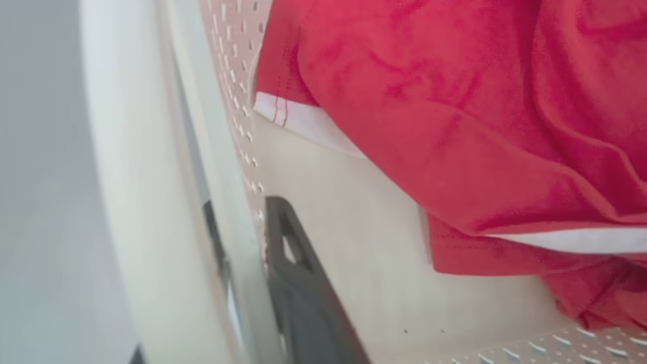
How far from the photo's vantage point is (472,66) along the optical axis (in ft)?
0.64

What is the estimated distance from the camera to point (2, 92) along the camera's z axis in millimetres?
304

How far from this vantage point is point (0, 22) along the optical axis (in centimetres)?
30.5

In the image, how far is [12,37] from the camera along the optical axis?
0.31m

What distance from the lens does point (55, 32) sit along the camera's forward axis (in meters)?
0.32

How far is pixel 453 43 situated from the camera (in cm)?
19.4

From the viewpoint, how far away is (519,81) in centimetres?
19.6

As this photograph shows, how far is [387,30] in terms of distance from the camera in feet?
0.62
